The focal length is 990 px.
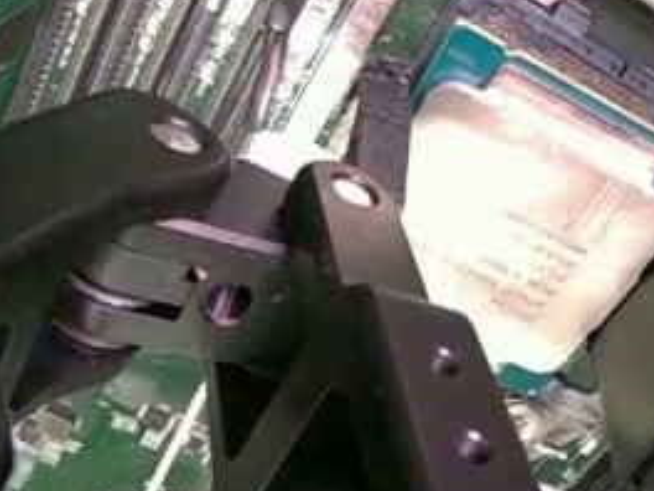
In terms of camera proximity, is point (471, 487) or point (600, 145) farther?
point (600, 145)

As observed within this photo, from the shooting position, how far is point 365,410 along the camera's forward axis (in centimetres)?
8.0

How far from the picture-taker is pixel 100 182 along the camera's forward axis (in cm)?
9.5

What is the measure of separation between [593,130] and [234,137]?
0.056m

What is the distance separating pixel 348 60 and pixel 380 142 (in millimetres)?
28

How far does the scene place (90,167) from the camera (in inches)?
3.80

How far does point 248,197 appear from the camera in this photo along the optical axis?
112 millimetres

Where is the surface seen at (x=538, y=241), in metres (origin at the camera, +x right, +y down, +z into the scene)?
(0.031, -0.001, 0.143)

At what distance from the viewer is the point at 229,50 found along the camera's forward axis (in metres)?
0.150

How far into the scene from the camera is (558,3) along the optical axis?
0.137 m

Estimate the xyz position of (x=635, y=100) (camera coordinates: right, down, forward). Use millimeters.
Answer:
(45, -21, 141)

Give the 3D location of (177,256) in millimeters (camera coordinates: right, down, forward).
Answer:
(-15, 1, 103)

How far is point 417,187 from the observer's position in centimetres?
14.2

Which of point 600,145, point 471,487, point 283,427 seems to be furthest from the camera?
point 600,145

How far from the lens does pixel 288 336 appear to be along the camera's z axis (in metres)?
0.110

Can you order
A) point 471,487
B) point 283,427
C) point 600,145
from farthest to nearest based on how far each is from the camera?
point 600,145
point 283,427
point 471,487

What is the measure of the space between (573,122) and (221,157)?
0.180 ft

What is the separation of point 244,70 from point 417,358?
0.082m

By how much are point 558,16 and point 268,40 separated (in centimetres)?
4.3

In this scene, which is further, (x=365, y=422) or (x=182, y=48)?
(x=182, y=48)

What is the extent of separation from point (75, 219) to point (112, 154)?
0.011 meters

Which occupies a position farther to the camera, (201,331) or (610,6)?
(610,6)

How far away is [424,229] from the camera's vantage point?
145 mm
